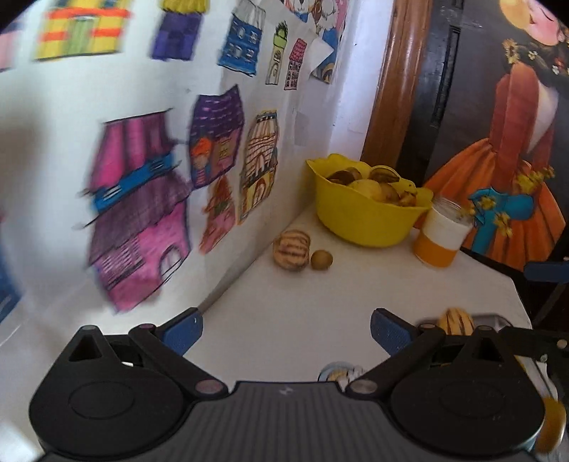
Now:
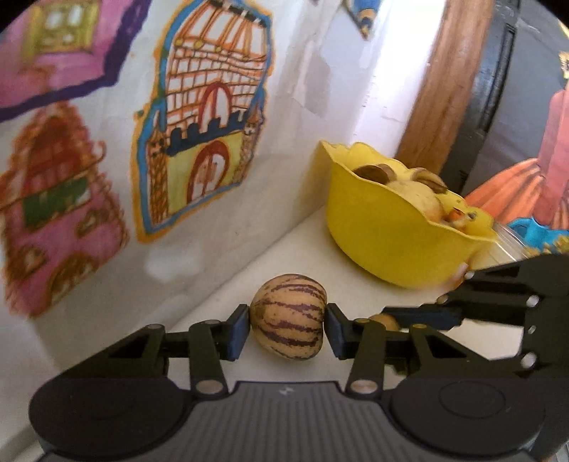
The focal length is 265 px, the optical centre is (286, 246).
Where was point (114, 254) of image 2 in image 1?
[230, 229]
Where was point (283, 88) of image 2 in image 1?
[284, 141]
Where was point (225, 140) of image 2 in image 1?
[263, 177]
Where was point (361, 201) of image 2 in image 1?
[335, 195]
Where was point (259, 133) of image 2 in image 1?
[275, 169]
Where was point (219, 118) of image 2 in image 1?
[261, 168]
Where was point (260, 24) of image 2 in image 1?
[272, 118]
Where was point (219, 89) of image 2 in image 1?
[260, 155]
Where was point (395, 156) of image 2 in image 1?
[361, 158]
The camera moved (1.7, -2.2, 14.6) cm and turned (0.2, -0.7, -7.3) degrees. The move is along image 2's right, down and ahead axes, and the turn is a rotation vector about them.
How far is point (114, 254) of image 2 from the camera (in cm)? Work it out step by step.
In image 1: (230, 229)
Lens distortion: too large to triangulate
Depth ≈ 8.0 cm
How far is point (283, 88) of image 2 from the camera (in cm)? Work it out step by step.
In image 1: (284, 141)
Lens distortion: too large to triangulate
Depth ≈ 13.5 cm
